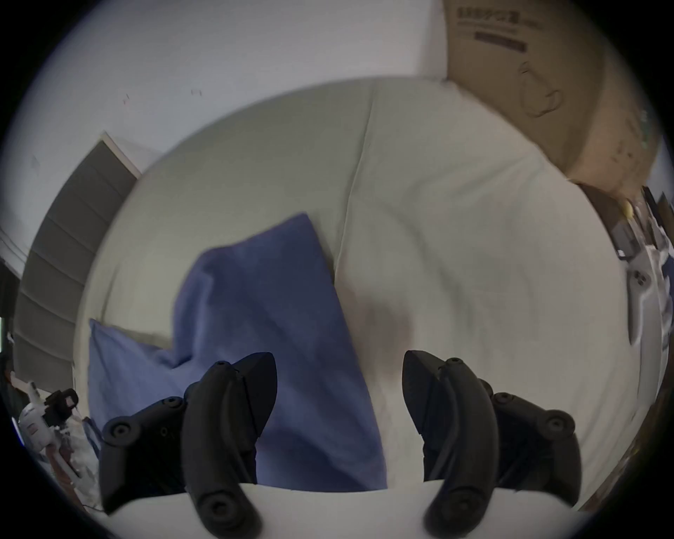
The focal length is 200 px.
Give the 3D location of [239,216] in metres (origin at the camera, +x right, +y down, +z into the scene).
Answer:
(-0.117, -0.064, 0.218)

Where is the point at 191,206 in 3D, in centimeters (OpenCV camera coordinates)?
(-23.9, -10.4, 26.1)

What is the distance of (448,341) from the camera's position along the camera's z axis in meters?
0.12

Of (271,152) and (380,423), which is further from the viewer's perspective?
(271,152)

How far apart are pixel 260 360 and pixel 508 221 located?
24.5cm

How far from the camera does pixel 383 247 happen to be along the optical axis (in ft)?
0.54

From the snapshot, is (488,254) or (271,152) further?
(271,152)

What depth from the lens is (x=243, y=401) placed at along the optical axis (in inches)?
2.54

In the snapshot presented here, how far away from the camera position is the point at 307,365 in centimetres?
13.0

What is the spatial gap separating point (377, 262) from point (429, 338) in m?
0.07

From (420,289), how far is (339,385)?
3.57 inches

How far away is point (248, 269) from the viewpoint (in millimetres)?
175

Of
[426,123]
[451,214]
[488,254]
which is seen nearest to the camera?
[488,254]

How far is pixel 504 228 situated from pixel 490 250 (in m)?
0.04

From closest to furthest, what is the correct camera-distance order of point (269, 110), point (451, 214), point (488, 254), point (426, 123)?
point (488, 254), point (451, 214), point (426, 123), point (269, 110)

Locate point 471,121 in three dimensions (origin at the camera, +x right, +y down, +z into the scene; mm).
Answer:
(256, -281, 251)

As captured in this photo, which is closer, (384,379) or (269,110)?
(384,379)

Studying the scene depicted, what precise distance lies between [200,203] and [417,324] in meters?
0.33

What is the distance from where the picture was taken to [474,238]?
15.2cm

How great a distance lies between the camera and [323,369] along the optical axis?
12.7cm

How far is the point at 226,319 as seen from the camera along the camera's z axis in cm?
15.7

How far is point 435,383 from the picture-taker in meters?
0.07

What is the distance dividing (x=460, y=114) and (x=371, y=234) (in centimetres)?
36.4
